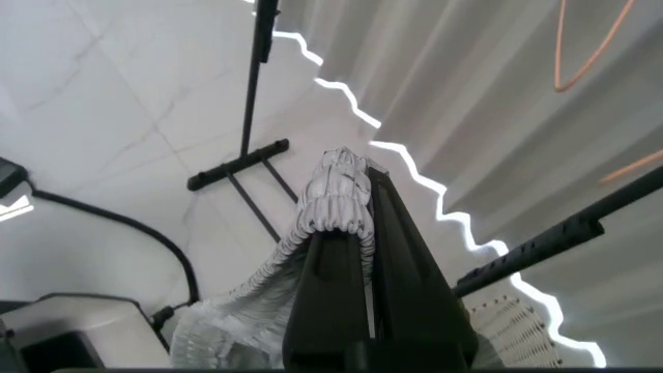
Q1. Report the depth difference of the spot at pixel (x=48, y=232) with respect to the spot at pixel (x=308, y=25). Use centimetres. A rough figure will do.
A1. -70 cm.

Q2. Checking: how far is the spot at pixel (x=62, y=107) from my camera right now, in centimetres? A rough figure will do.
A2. It's 112 cm away.

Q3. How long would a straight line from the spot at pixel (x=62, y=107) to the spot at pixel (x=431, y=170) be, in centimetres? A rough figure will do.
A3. Straight line: 138 cm.

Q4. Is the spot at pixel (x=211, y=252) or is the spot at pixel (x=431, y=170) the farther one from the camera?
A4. The spot at pixel (x=431, y=170).

